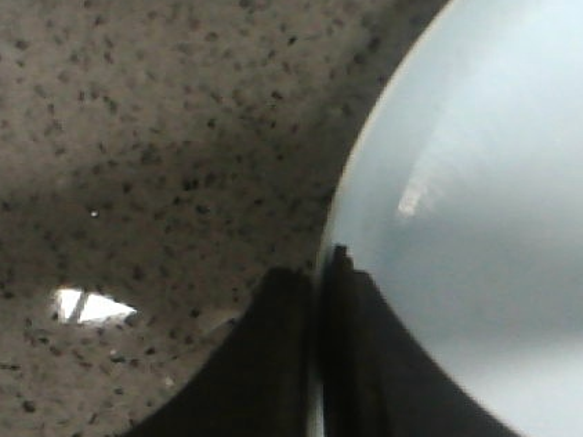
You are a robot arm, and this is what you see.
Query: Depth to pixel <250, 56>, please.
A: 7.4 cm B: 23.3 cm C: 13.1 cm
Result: C: 13.1 cm
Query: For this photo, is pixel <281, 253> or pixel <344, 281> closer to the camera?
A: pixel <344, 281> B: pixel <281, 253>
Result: A: pixel <344, 281>
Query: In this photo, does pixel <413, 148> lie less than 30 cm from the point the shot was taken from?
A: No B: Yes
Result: B: Yes
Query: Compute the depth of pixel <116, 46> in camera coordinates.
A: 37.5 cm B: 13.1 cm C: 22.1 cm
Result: B: 13.1 cm
